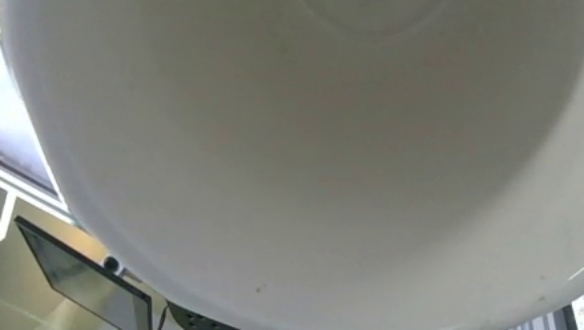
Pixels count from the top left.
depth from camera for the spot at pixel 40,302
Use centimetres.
327.1 cm
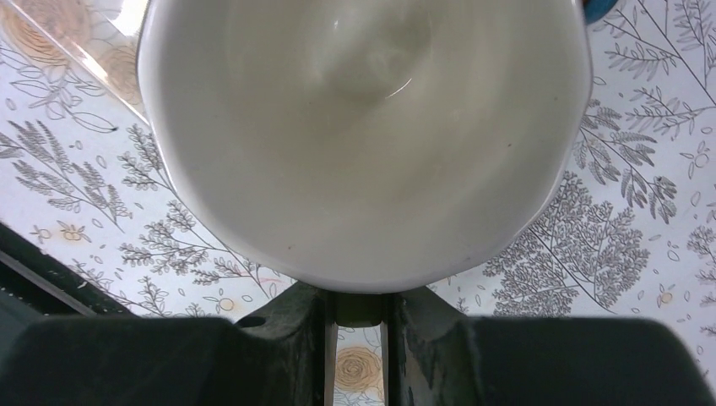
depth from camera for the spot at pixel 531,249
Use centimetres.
22.7 cm
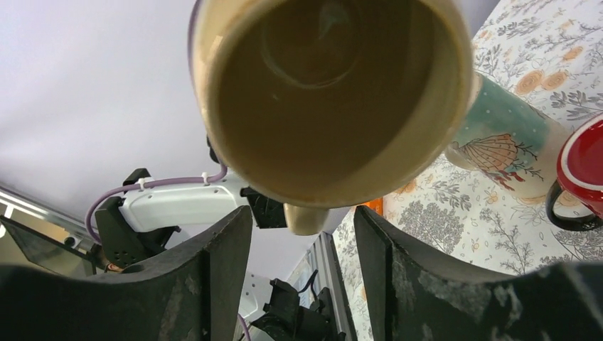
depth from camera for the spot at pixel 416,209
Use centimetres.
52.4 cm
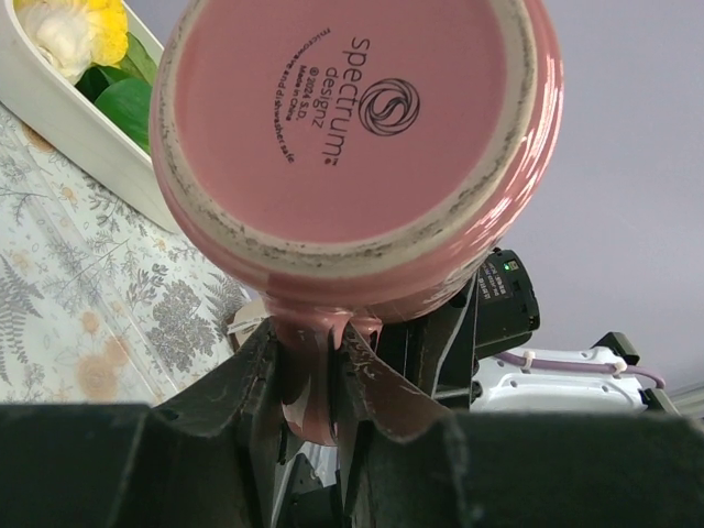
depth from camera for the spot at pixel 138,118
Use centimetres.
50.7 cm
